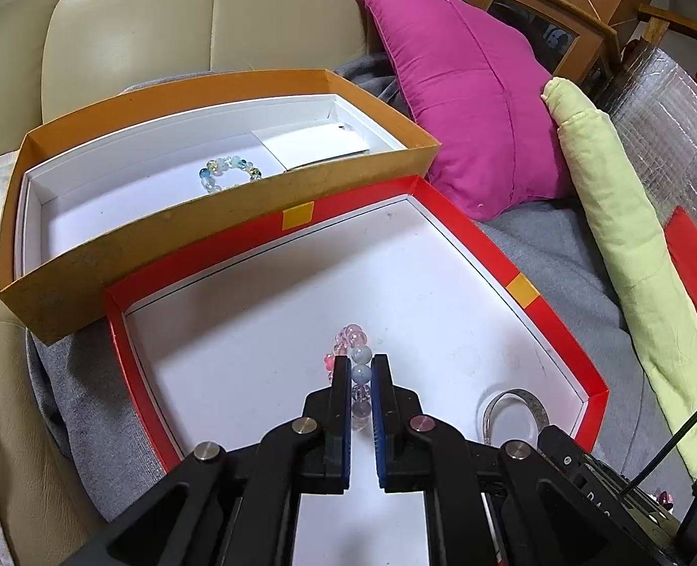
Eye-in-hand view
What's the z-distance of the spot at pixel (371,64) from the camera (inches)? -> 14.9 inches.
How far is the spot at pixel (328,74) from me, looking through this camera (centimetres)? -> 33.2 centimetres.
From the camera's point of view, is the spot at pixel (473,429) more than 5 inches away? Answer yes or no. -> Yes.
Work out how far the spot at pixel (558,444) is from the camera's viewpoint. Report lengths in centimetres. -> 14.1 centimetres.
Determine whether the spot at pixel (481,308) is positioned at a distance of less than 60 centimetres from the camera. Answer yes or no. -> Yes.
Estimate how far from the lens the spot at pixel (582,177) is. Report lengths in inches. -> 11.9 inches.
